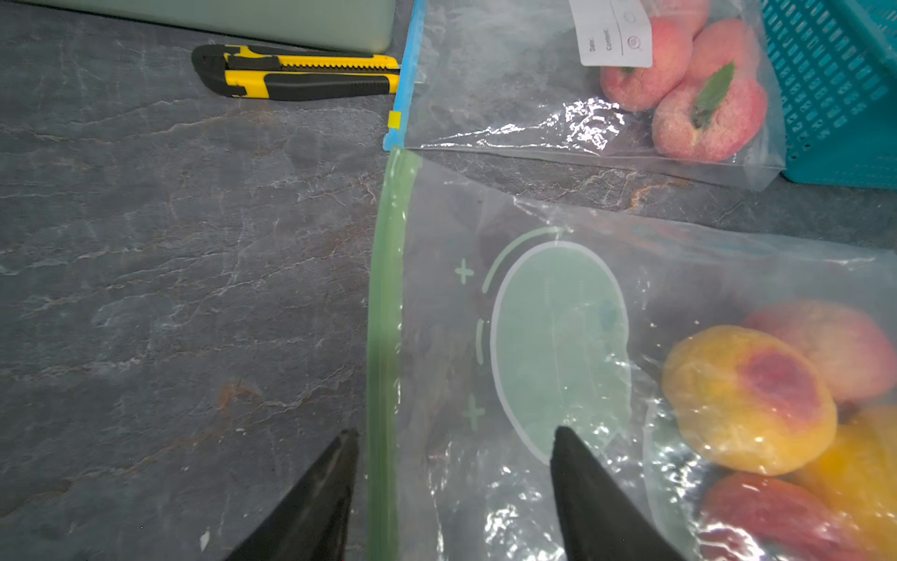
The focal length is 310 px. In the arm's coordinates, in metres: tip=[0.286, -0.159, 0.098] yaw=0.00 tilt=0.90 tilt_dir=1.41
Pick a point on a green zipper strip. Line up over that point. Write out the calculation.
Green zipper strip: at (381, 320)
Spot straight below the gripper: (421, 436)
Error right in the image ≈ -0.026 m
Error up in the image ≈ 0.061 m
Image right, in the arm's axes = (cos(yaw), sin(yaw)) = (cos(0.00), sin(0.00)) = (1.000, 0.000)
Image up, in the arm's axes = (-sin(yaw), cos(yaw)) = (0.000, 1.000)
Move = error right × image right + error up × image up = -0.026 × (1.000, 0.000) + 0.061 × (0.000, 1.000) = (-0.026, 0.061) m
New position = tip + move = (0.286, -0.159) + (-0.026, 0.061) = (0.260, -0.098) m
Length of the move = √((-0.026)² + 0.061²) = 0.066 m
Lined up before moving (within 0.02 m)? 0.066 ≥ 0.02, so no
